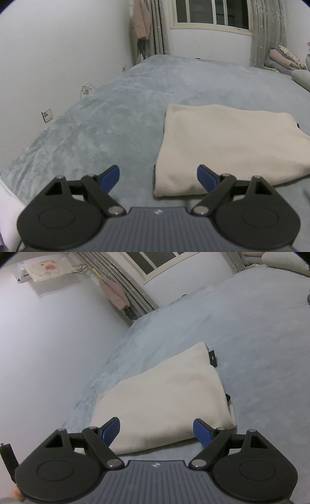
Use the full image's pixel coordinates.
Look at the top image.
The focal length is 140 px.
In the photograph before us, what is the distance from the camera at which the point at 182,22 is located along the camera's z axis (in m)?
1.841

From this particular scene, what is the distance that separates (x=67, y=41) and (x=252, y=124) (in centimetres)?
140.9

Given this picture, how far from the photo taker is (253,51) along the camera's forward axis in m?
1.647

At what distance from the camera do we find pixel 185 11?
5.693 ft

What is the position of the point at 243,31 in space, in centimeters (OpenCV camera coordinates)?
(140.6, -165.1, 159.9)

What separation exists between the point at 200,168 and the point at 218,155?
0.337 ft

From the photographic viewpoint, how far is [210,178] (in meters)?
0.111

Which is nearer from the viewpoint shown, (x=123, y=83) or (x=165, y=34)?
(x=123, y=83)

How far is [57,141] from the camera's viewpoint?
0.889 ft

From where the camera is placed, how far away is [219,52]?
6.327 ft

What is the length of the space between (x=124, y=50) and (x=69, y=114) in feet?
6.158

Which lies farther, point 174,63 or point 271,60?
point 271,60

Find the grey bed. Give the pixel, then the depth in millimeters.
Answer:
[116, 126], 316 millimeters

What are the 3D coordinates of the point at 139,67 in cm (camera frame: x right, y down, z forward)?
(-12.4, -44.4, 90.4)

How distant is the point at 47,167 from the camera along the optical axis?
0.208 meters

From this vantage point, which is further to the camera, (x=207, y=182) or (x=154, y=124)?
(x=154, y=124)

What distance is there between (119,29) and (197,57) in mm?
1303

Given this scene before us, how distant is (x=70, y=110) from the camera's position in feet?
1.306
